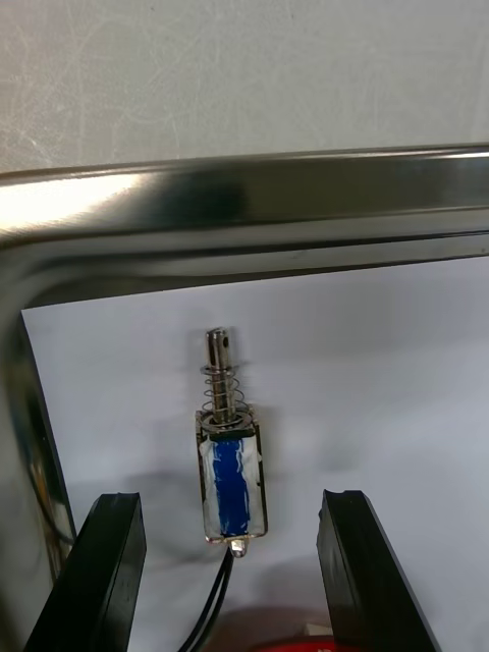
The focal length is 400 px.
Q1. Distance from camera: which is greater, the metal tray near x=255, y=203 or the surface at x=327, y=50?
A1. The surface at x=327, y=50.

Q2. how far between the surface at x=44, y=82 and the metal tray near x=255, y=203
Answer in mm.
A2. 59 millimetres.

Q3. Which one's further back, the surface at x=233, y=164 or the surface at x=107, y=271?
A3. The surface at x=107, y=271.

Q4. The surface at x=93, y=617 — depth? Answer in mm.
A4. 68 millimetres.

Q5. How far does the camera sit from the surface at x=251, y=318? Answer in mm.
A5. 102 millimetres.

